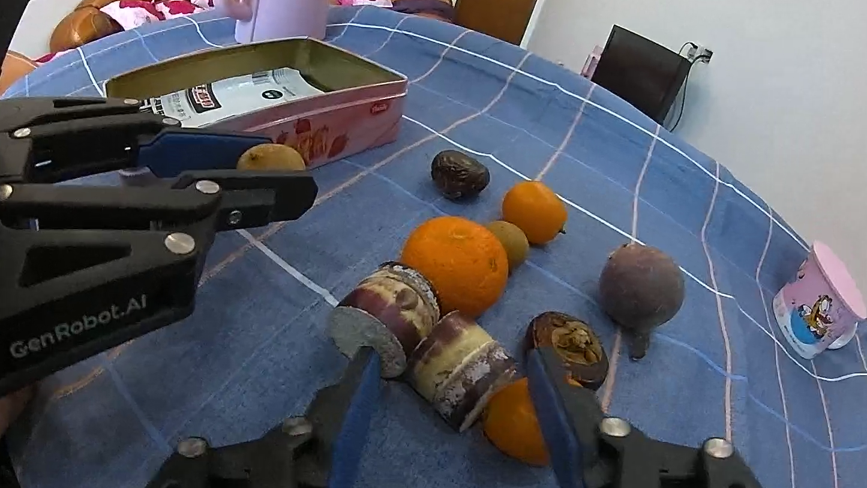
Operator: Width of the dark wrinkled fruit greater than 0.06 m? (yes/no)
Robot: no
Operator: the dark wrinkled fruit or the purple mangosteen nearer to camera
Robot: purple mangosteen
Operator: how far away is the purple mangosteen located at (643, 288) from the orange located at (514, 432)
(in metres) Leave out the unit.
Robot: 0.102
